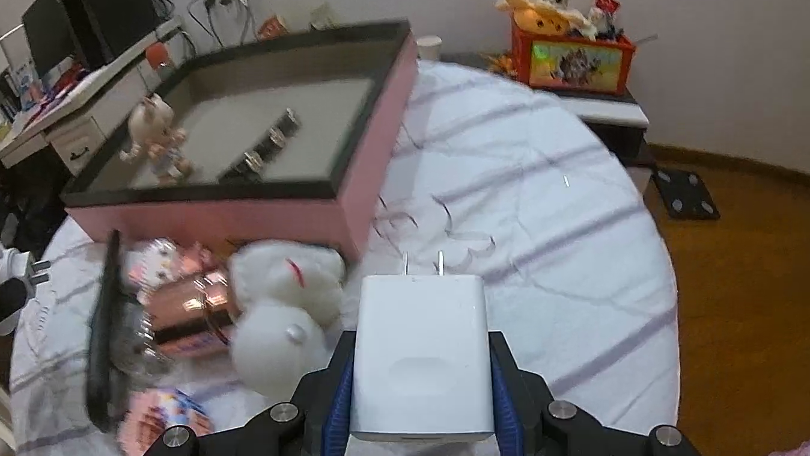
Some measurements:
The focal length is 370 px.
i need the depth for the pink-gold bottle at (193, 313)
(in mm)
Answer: About 156 mm from the camera.
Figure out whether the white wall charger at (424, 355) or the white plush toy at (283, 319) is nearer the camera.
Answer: It's the white wall charger.
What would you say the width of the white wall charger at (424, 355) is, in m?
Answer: The white wall charger at (424, 355): about 0.038 m.
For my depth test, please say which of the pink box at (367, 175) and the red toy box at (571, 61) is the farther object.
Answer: The red toy box, I'd say.
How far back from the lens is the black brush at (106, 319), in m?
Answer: Somewhere near 0.151 m.
